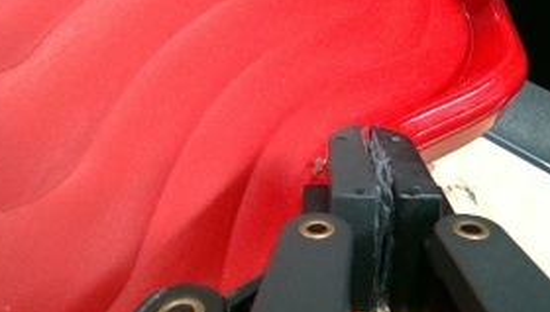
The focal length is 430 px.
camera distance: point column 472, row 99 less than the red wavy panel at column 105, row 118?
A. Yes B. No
B
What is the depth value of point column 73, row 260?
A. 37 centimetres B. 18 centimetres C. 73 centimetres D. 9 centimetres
D
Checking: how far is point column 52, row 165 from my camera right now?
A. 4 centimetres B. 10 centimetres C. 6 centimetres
B
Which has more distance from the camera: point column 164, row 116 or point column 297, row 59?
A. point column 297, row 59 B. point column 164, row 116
A
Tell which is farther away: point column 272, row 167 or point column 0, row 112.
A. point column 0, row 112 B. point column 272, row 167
B
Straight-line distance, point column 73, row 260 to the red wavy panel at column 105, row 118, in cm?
3 centimetres
